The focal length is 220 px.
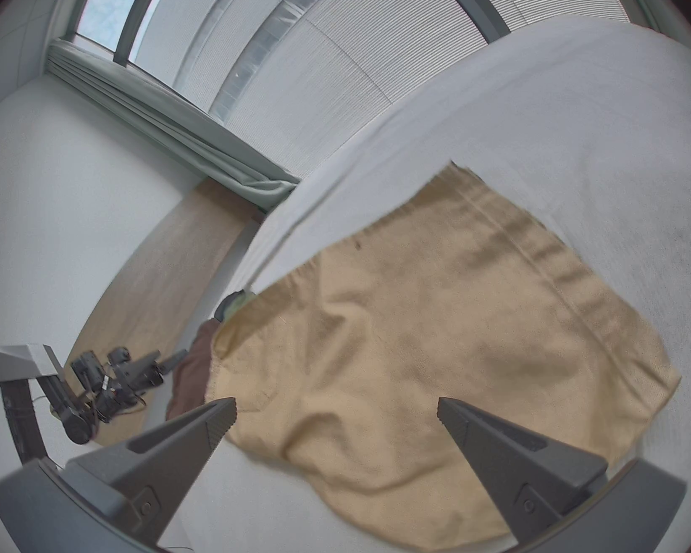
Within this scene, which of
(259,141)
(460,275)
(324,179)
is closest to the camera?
(460,275)

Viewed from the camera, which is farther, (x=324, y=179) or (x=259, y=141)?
(x=259, y=141)

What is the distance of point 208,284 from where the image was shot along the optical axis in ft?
3.222

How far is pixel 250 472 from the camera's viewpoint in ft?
0.606

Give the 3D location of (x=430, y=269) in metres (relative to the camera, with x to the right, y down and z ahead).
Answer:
(0.071, -0.006, 0.174)

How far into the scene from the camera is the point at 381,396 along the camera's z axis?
0.141 m

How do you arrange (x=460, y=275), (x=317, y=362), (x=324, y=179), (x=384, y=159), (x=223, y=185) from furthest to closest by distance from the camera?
(x=223, y=185) → (x=324, y=179) → (x=384, y=159) → (x=317, y=362) → (x=460, y=275)

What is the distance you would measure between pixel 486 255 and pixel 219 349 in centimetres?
40.6

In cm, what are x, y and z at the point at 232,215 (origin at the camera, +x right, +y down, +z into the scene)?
(-67.8, -37.3, 119.4)

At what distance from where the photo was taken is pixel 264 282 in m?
0.533

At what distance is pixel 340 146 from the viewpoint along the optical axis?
0.990 metres

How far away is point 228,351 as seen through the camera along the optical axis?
0.334 metres

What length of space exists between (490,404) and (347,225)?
0.312 meters

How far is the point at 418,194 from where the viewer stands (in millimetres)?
212

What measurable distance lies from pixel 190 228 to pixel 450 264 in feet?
4.078

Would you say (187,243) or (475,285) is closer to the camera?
(475,285)

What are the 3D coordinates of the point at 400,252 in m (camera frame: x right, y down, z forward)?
(0.051, -0.022, 0.201)

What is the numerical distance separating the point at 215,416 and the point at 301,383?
0.122m

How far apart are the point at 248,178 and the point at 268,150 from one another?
0.652ft

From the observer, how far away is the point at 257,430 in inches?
6.47

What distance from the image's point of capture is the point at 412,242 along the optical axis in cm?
19.8

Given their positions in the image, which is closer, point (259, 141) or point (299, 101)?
point (299, 101)

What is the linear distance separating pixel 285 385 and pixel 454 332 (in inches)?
6.19
